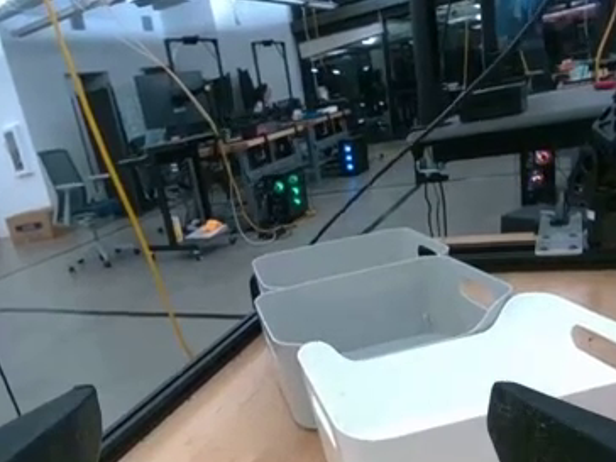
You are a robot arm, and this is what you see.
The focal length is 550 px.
the white plastic tray near (400, 403) side relative to gripper (left/right)	right
